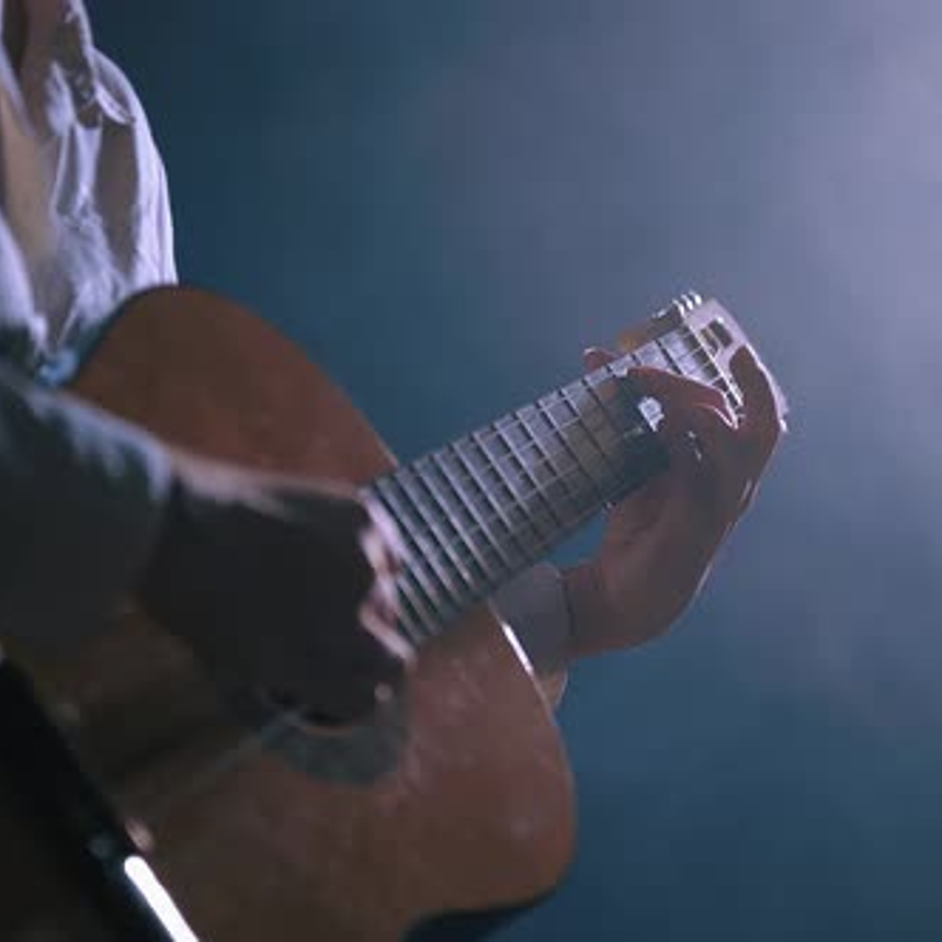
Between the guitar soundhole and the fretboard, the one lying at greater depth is the fretboard.
